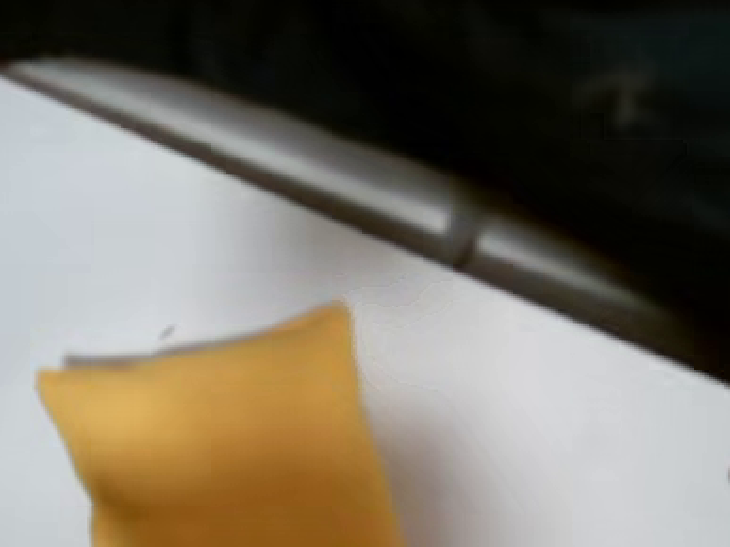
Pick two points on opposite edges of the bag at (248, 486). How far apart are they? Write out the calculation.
Real size ~ 8.1 cm
Edge pixels: (93, 520), (378, 458)
Size in pixels = sqrt((378 - 93)**2 + (520 - 458)**2) = 292 px
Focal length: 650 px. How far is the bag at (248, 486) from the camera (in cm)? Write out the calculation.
Depth = focal length * real size / size in pixels = 650 * 8.1 / 292 = 18.0 cm
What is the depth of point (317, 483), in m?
0.182
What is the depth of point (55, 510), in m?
0.183
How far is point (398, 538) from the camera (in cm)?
18.4
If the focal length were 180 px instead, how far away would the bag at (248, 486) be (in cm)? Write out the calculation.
Depth = focal length * real size / size in pixels = 180 * 8.1 / 292 = 5.0 cm
